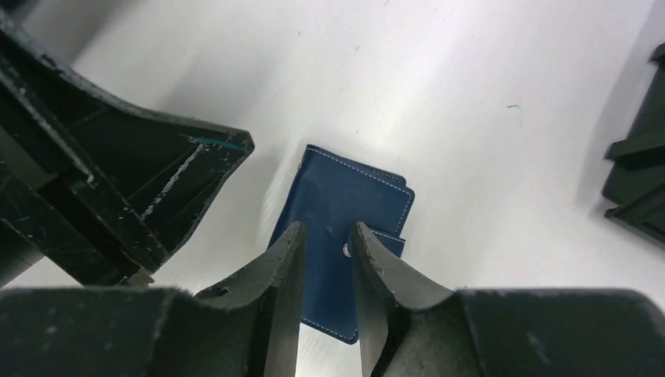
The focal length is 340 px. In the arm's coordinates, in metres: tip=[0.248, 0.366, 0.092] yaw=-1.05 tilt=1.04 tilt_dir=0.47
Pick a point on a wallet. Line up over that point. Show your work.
Wallet: at (345, 192)
Going straight down, the gripper lands at: (320, 232)
Error right in the picture ≈ 0.015 m
Error up in the picture ≈ 0.025 m
Picture right, in the arm's axes = (cos(yaw), sin(yaw)) = (cos(-1.05), sin(-1.05)) = (0.498, -0.867)
Picture up, in the arm's axes = (-sin(yaw), cos(yaw)) = (0.867, 0.498)
Move = error right × picture right + error up × picture up = 0.015 × (0.498, -0.867) + 0.025 × (0.867, 0.498) = (0.029, -0.001) m
Goal = tip + move = (0.248, 0.366) + (0.029, -0.001) = (0.277, 0.365) m
Distance to move = √(0.029² + (-0.001)²) = 0.029 m
Lined up before the move (within 0.02 m)? 0.029 ≥ 0.02, so no
